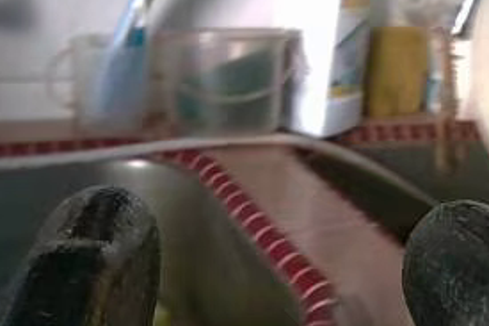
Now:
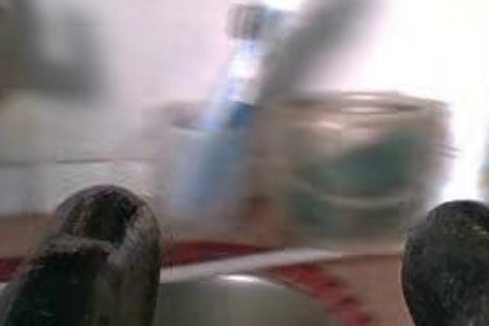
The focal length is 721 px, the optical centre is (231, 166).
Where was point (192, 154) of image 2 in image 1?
[104, 71]
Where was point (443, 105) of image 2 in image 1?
[296, 33]
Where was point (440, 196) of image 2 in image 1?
[298, 106]
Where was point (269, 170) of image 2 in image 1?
[162, 79]
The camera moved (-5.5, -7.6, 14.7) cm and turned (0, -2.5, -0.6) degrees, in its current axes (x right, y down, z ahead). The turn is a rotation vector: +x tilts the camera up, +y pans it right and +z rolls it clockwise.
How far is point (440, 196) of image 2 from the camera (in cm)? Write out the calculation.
Same point in image 1: (298, 106)
Lens distortion: small
Corrected for the turn = (298, 106) rotated by (0, 2.5, 0.6) degrees = (331, 107)
Disparity in x = 331 - 440 = -109 px
Pixels from centre = 331 - 231 = 100 px
Depth = (focal length * move right - pixels from centre * move ahead) / disparity = (721 * (-5.5) - 100 * 14.7) / (-109) = (-3965.5 - 1470) / (-109) = -5435.5 / (-109) = 49.9 cm
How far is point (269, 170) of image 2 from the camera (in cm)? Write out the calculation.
Same point in image 1: (162, 79)
Lens distortion: small
Corrected for the turn = (162, 79) rotated by (0, 2.5, 0.6) degrees = (195, 79)
Disparity in y = 79 - 170 = -91 px
Pixels from centre = 79 - 166 = -87 px
Depth = (focal length * move down - pixels from centre * move ahead) / disparity = (721 * (-7.6) - (-87) * 14.7) / (-91) = (-5479.6 - (-1278.9)) / (-91) = -4200.7 / (-91) = 46.2 cm
